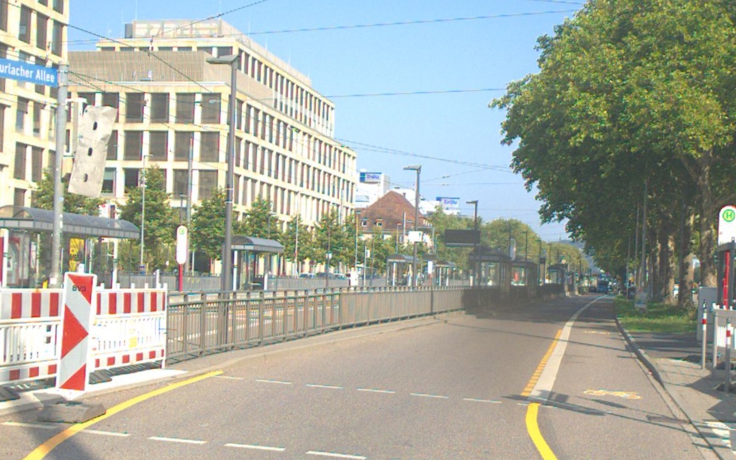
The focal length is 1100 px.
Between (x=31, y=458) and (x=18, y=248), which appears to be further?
(x=18, y=248)

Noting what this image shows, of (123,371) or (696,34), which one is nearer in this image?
(123,371)

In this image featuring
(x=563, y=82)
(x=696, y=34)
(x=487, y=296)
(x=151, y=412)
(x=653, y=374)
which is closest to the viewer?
(x=151, y=412)

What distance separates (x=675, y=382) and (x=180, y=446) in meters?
11.6

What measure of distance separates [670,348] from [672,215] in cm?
4464

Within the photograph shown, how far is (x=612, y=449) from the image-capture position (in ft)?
36.5

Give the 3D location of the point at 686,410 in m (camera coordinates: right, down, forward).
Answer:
(4.41, 2.38, 15.18)

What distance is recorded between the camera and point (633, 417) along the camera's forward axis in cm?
1419

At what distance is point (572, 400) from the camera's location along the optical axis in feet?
52.1

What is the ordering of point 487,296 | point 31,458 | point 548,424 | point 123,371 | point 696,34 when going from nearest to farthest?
point 31,458
point 548,424
point 123,371
point 696,34
point 487,296

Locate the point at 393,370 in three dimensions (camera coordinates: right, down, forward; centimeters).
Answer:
(45, 233, 1913)

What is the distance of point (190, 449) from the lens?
32.0 ft

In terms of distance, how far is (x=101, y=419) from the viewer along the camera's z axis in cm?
1017

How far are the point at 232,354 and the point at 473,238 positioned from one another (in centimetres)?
3328

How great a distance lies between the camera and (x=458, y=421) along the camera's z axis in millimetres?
12650

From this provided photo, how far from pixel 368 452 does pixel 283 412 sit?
8.90 feet

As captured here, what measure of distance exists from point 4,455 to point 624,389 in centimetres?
1182

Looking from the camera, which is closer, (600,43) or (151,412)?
(151,412)

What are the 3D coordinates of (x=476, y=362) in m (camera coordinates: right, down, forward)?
(2.18, 2.54, 22.06)

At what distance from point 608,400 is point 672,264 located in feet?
190

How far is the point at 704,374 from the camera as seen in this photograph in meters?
20.5

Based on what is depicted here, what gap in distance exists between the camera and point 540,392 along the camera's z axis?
54.9 feet

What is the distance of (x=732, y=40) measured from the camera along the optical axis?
4197 cm
